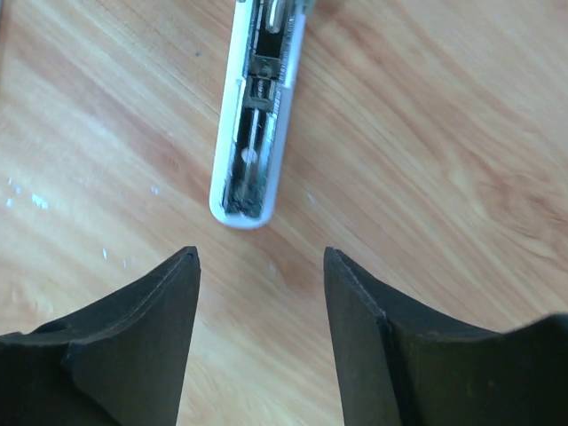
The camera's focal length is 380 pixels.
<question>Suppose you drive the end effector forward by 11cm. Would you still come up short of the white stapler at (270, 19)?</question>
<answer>No</answer>
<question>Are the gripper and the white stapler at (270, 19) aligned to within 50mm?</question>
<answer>No</answer>
